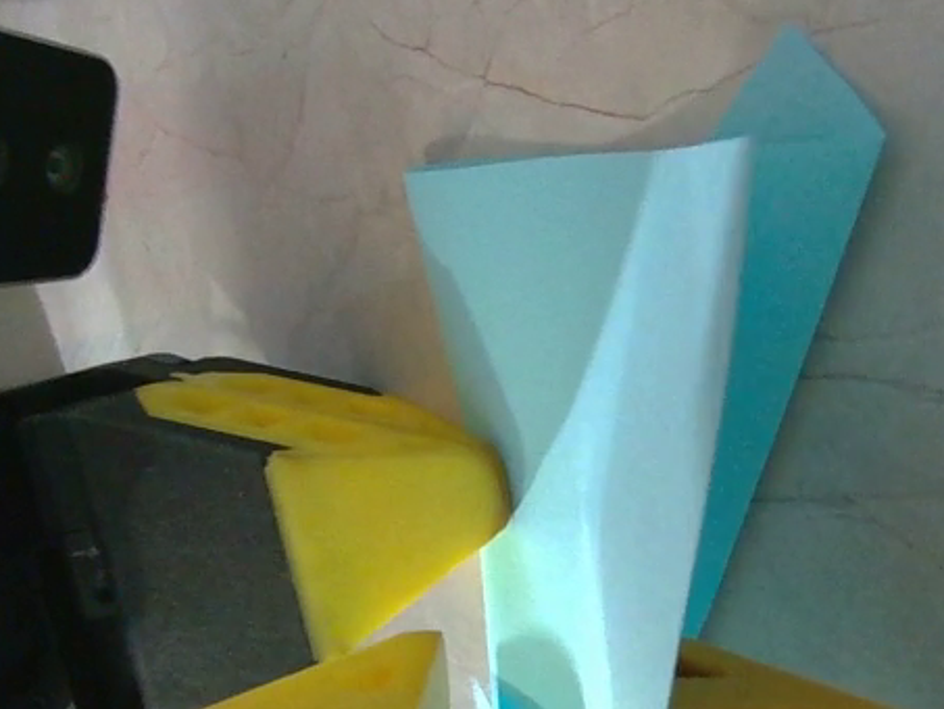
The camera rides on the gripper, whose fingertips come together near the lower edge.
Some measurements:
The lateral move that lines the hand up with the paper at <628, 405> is 14 mm right.
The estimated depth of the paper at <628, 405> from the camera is 112 mm.
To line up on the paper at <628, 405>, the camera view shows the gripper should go up.
